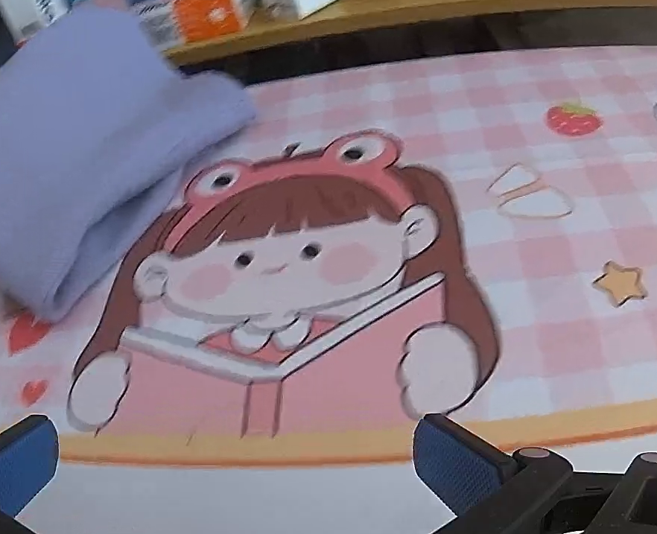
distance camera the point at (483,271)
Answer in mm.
approximately 255 millimetres
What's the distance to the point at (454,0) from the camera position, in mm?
approximately 410 millimetres
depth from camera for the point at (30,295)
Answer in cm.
approximately 27.2 centimetres
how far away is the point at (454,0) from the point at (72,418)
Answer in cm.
approximately 40.5 centimetres
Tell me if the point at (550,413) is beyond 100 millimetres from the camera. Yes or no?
yes
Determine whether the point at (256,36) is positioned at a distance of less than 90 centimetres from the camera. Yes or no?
yes
